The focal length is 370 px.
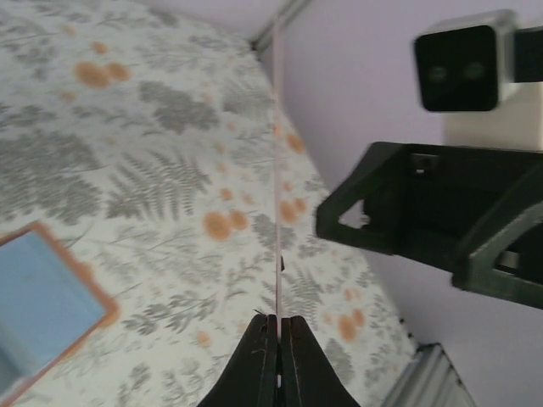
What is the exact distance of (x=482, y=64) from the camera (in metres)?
0.169

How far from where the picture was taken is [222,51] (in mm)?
678

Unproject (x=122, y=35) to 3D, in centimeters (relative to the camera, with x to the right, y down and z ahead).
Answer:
(-21.0, -23.8, 51.5)

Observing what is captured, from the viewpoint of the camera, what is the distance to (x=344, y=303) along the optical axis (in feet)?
1.863

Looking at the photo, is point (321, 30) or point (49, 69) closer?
point (49, 69)

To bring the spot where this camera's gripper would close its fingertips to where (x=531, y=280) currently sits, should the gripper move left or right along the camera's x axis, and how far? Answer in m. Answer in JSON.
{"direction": "right", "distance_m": 0.106}

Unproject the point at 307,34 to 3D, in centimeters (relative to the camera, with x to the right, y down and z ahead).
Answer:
(7.4, -34.8, 75.2)

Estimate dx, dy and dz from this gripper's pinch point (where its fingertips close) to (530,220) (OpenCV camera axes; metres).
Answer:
(0.089, -0.028, 0.033)

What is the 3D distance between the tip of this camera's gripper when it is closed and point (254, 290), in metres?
0.373

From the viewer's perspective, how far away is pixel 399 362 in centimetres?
59.3

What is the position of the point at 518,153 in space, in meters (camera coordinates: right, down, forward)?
(0.112, -0.023, 0.164)

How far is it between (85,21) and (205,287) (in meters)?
0.380

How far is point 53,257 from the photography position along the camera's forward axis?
321 millimetres

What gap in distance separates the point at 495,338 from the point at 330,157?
0.451 metres

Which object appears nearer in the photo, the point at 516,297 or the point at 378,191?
the point at 516,297

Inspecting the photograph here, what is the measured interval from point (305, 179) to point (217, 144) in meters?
0.189

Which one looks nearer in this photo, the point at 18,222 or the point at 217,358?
the point at 18,222

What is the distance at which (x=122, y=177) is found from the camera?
408 millimetres

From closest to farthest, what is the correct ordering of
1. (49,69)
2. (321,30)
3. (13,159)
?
(13,159), (49,69), (321,30)

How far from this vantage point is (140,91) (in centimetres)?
48.7

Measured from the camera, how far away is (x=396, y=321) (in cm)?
64.3

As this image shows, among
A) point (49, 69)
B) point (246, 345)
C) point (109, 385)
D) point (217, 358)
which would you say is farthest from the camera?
point (49, 69)

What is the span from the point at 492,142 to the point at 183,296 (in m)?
0.317

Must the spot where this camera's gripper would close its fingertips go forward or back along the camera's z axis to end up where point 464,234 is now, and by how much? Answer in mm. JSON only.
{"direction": "forward", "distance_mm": 97}

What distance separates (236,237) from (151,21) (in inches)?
14.62

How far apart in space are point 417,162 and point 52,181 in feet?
1.074

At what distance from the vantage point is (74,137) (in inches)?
15.33
